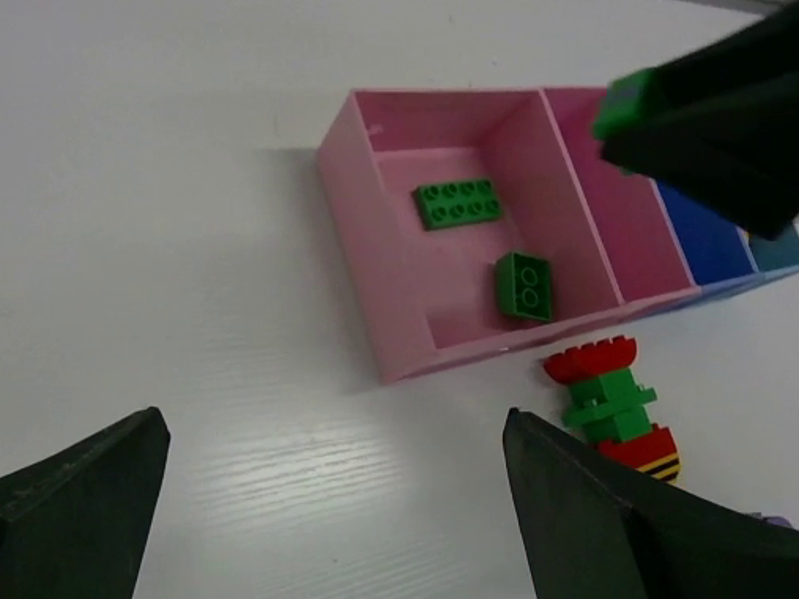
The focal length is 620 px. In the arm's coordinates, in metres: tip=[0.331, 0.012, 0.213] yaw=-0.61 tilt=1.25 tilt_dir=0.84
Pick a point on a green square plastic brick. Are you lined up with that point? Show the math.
Green square plastic brick: pixel (465, 202)
Spot straight below the gripper: (210, 512)
Error right in the picture ≈ 0.162 m
Error up in the picture ≈ 0.221 m
Picture right, in the arm's axes = (cos(yaw), sin(yaw)) = (cos(-0.61), sin(-0.61)) = (0.820, -0.573)
Picture up, in the arm's axes = (-sin(yaw), cos(yaw)) = (0.573, 0.820)
Move = error right × picture right + error up × picture up = 0.162 × (0.820, -0.573) + 0.221 × (0.573, 0.820) = (0.259, 0.088) m
New position = tip + move = (0.331, 0.012) + (0.259, 0.088) = (0.590, 0.100) m
Distance to move = √(0.259² + 0.088²) = 0.274 m
Lined up (within 0.02 m)? 0.274 ≥ 0.02, so no
